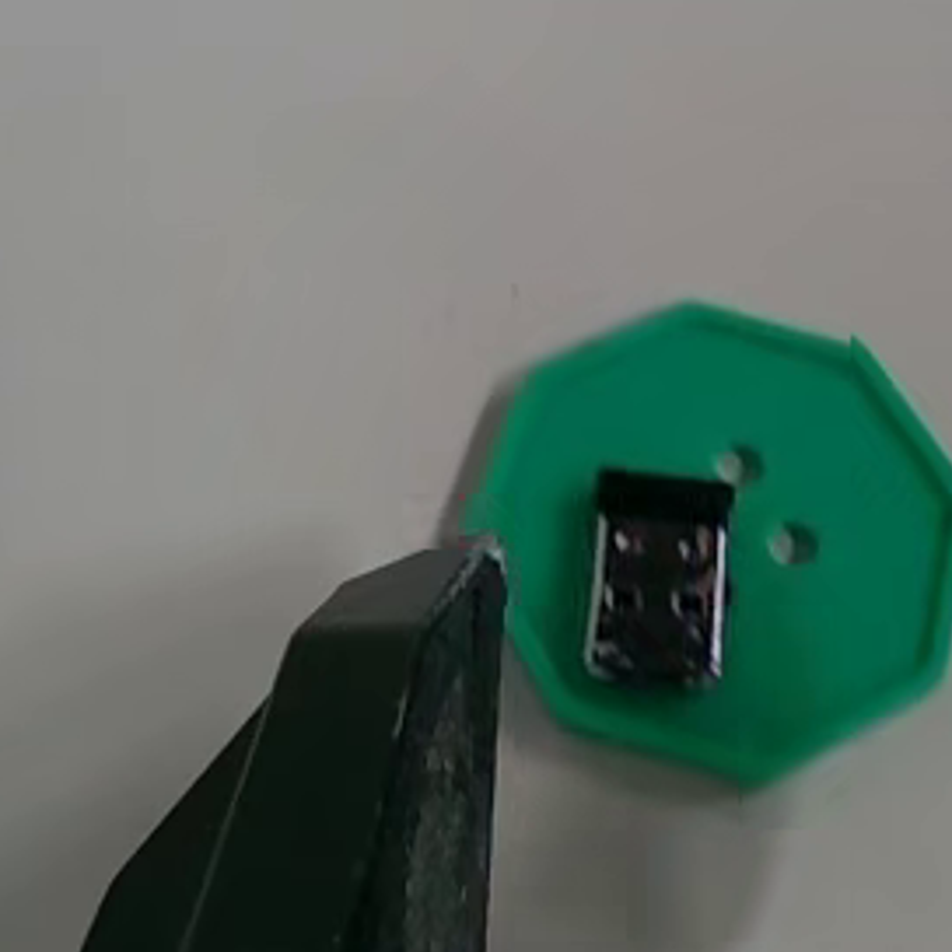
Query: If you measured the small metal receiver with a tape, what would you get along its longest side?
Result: 19 mm or so.
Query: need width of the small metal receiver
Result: About 12 mm, judging by the image.
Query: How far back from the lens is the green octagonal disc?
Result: Close to 126 mm.
